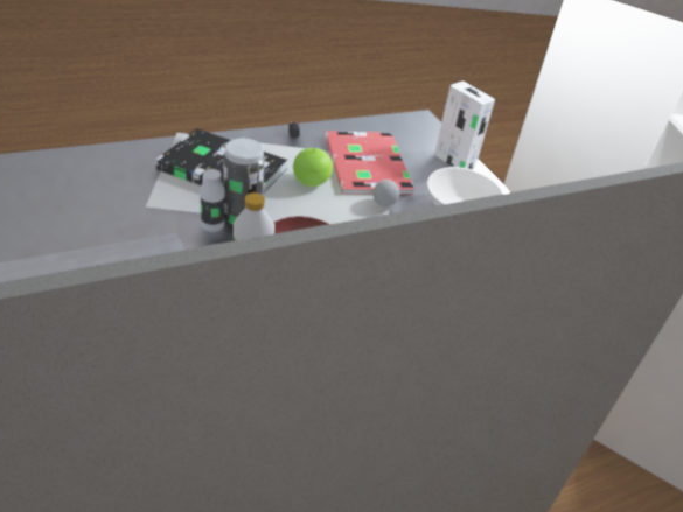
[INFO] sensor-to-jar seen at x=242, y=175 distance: 1.2 m
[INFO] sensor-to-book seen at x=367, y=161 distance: 1.5 m
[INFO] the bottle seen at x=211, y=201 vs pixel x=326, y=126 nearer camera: the bottle seen at x=211, y=201
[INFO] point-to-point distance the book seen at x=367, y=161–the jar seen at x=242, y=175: 0.4 m
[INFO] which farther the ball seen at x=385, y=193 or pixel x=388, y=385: the ball seen at x=385, y=193
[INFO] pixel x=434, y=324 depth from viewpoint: 0.8 m
